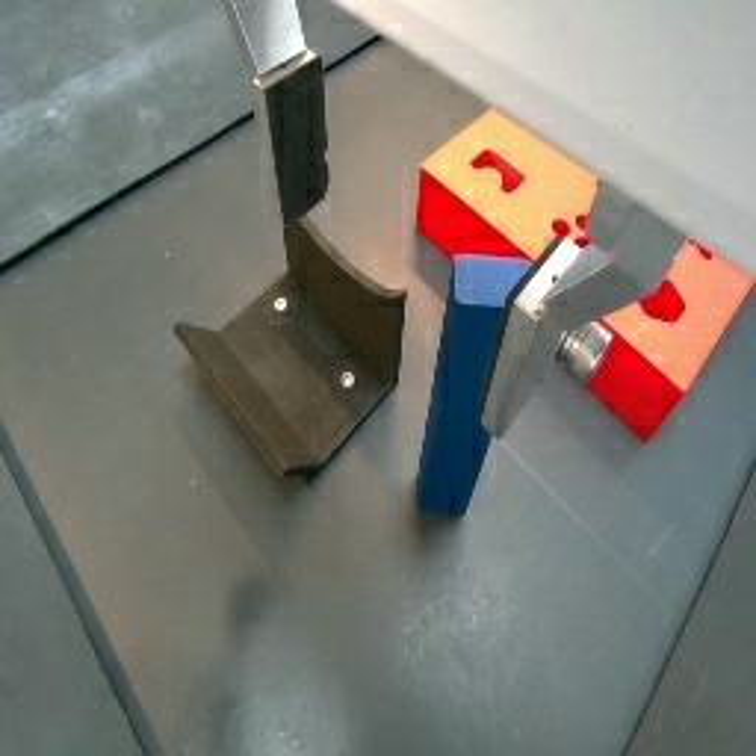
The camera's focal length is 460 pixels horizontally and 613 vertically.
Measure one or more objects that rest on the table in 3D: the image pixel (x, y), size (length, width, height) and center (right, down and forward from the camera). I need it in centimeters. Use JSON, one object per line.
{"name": "blue rectangular block", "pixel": [456, 444], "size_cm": [3.3, 2.3, 15.0], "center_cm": [4.2, 1.6, 24.5]}
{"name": "black metal bracket", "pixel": [317, 352], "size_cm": [11.9, 10.5, 6.1], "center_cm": [-6.2, -1.7, 31.8]}

